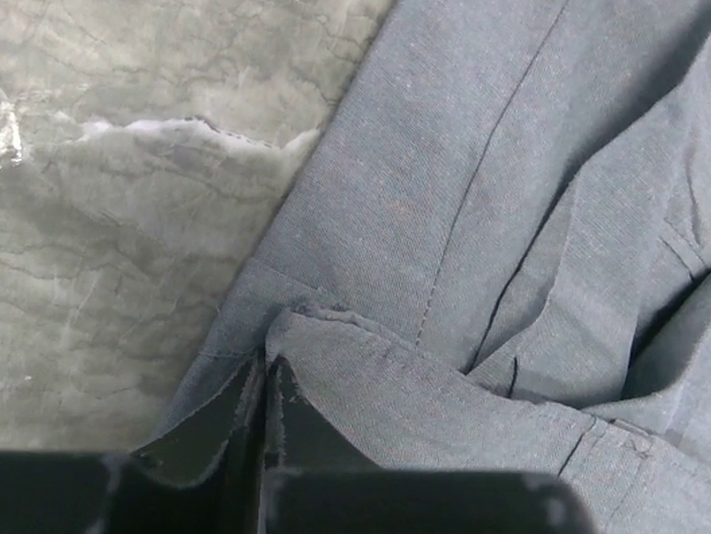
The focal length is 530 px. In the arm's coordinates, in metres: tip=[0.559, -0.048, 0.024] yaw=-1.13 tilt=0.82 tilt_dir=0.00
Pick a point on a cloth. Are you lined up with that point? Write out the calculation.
Cloth: at (484, 274)
Going straight down, the gripper lands at: (261, 362)
Offset right in the picture ≈ 0.073 m
Offset up in the picture ≈ 0.024 m
Picture right, in the arm's axes = (cos(yaw), sin(yaw)) = (cos(-1.13), sin(-1.13)) = (0.427, -0.904)
Picture up, in the arm's axes = (-sin(yaw), cos(yaw)) = (0.904, 0.427)
Move = offset right × picture right + offset up × picture up = 0.073 × (0.427, -0.904) + 0.024 × (0.904, 0.427) = (0.053, -0.056) m
Goal = tip + move = (0.559, -0.048) + (0.053, -0.056) = (0.612, -0.104) m
Distance to move = √(0.053² + (-0.056)²) = 0.077 m
Lined up (within 0.02 m)? 0.077 ≥ 0.02, so no
